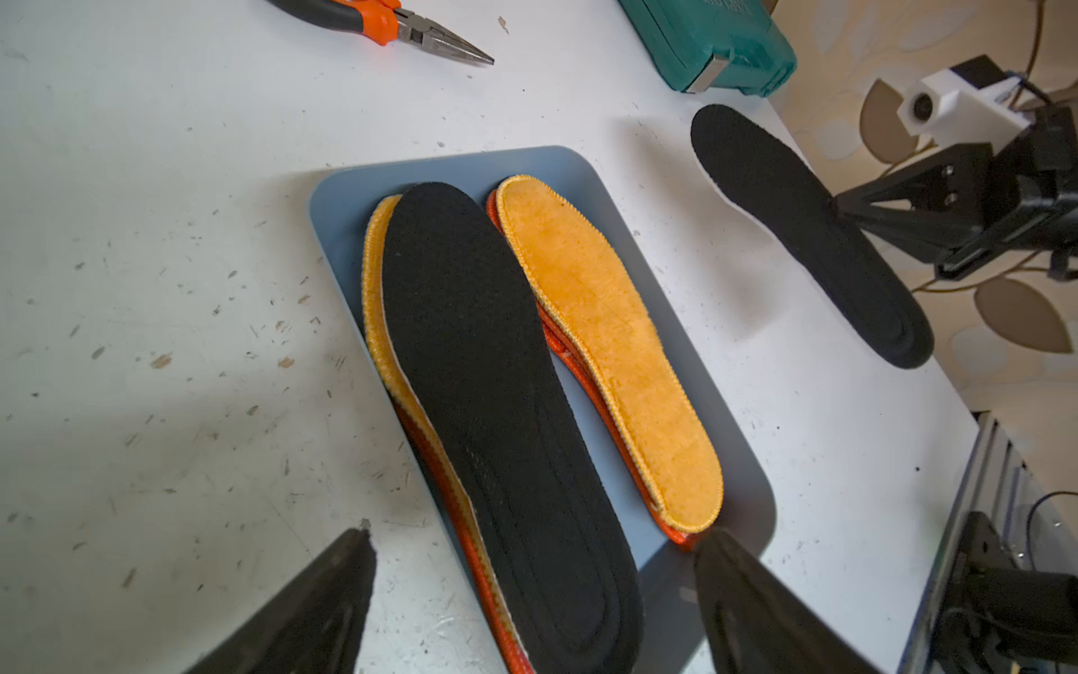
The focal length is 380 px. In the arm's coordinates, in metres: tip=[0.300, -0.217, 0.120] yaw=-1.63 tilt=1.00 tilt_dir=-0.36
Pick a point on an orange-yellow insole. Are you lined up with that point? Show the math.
Orange-yellow insole: pixel (578, 277)
Spot straight below the gripper: (442, 542)
Offset right in the image ≈ 0.062 m
Offset up in the image ≈ 0.140 m
Image right, in the arm's axes = (cos(yaw), sin(yaw)) = (cos(-1.63), sin(-1.63)) = (-0.059, -0.998)
Image up, in the arm's axes = (-sin(yaw), cos(yaw)) = (0.998, -0.059)
Move = offset right · image right + offset up · image up = 0.062 · (-0.059, -0.998) + 0.140 · (0.998, -0.059) = (0.136, -0.070) m
New position = tip + move = (0.300, -0.217) + (0.136, -0.070) = (0.436, -0.287) m
Length of the move = √(0.136² + (-0.070)²) = 0.153 m
Lined up (within 0.02 m)? 0.153 ≥ 0.02, so no
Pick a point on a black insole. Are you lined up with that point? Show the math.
Black insole: pixel (758, 172)
Spot straight below the gripper: (442, 542)
Offset right in the image ≈ 0.208 m
Offset up in the image ≈ 0.249 m
Image right, in the arm's axes = (cos(yaw), sin(yaw)) = (cos(-1.63), sin(-1.63)) = (-0.059, -0.998)
Image up, in the arm's axes = (-sin(yaw), cos(yaw)) = (0.998, -0.059)
Move = offset right · image right + offset up · image up = 0.208 · (-0.059, -0.998) + 0.249 · (0.998, -0.059) = (0.236, -0.222) m
New position = tip + move = (0.300, -0.217) + (0.236, -0.222) = (0.536, -0.439) m
Length of the move = √(0.236² + (-0.222)²) = 0.324 m
Lined up (within 0.02 m)? 0.324 ≥ 0.02, so no
